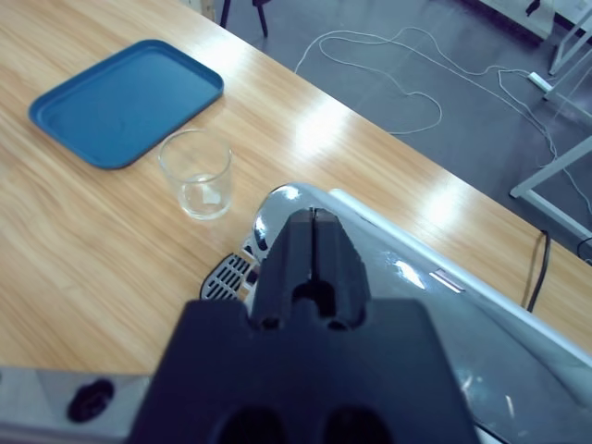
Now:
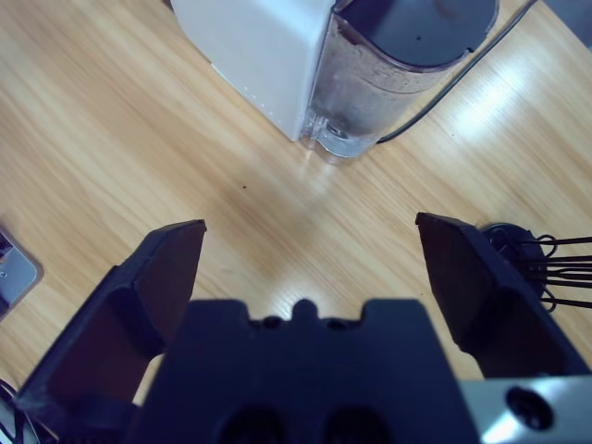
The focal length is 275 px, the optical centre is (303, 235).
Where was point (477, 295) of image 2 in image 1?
on the gripper
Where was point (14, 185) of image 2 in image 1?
out of view
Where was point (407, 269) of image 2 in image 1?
out of view
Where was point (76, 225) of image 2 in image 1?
out of view
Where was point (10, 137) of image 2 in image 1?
out of view
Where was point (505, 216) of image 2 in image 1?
out of view
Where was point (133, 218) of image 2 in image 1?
out of view
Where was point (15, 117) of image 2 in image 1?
out of view
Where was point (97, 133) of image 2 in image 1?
out of view
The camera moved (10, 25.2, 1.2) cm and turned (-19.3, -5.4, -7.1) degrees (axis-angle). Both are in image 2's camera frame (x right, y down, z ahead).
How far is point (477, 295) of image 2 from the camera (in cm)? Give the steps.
Match in image 1: it moves with the camera, so can't triangulate
Depth ≈ 7.9 cm
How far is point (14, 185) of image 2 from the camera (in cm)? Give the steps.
Match in image 1: out of view, so can't triangulate
Depth ≈ 26.8 cm
